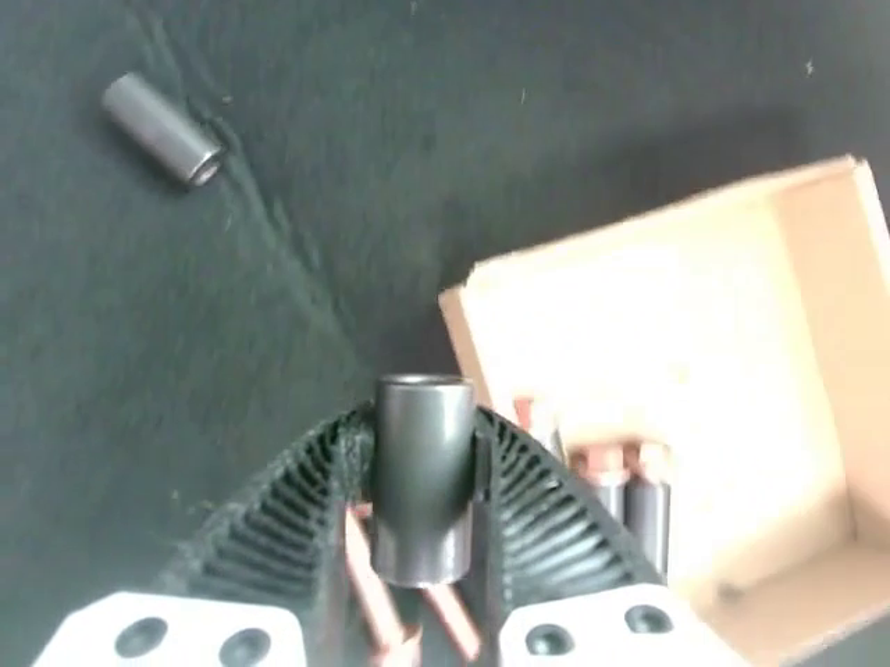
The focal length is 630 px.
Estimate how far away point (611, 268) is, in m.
0.267
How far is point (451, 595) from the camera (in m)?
0.243
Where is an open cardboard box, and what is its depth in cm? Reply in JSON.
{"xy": [722, 320], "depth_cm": 27.7}
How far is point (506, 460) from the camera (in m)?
0.114
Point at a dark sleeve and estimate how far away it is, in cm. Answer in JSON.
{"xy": [422, 480], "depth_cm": 11.9}
